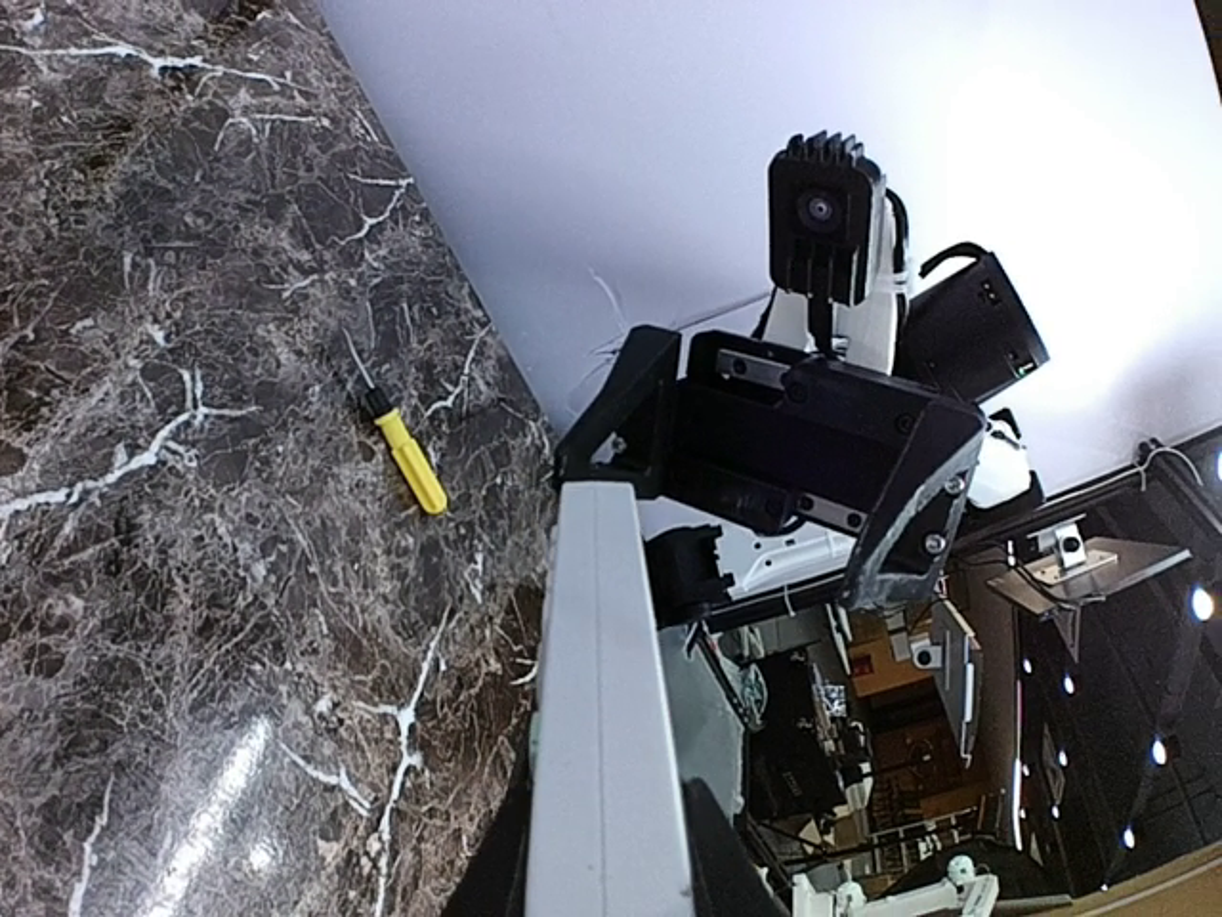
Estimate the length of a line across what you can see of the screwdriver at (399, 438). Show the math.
Actual size: about 12.7 cm
Endpoints: (353, 358), (440, 511)
Apparent size = sqrt((440 - 353)^2 + (511 - 358)^2) = 176 px
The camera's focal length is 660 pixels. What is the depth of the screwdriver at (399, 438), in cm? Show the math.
Distance = focal length * actual size / apparent size = 660 * 12.7 / 176 = 47.6 cm
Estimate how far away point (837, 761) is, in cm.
341.2
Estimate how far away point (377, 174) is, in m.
0.545
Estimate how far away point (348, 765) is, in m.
0.318
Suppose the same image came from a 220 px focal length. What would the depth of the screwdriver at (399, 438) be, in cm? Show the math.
Distance = focal length * actual size / apparent size = 220 * 12.7 / 176 = 15.9 cm
